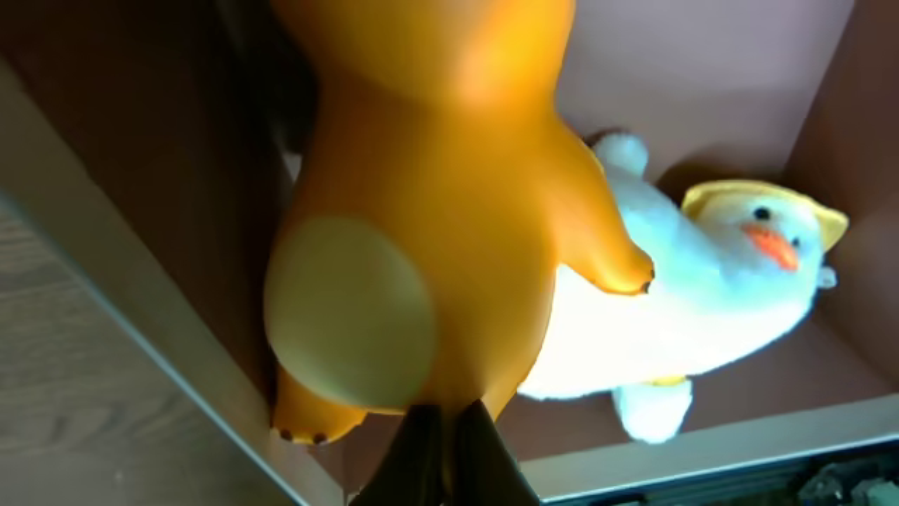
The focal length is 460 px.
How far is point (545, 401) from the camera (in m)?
0.157
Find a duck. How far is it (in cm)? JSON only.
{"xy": [660, 316], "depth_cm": 12.6}
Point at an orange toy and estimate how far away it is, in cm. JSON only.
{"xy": [437, 197], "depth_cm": 8.1}
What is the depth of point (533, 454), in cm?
14.7
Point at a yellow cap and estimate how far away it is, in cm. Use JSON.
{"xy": [753, 187], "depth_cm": 14.8}
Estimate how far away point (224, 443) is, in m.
0.269
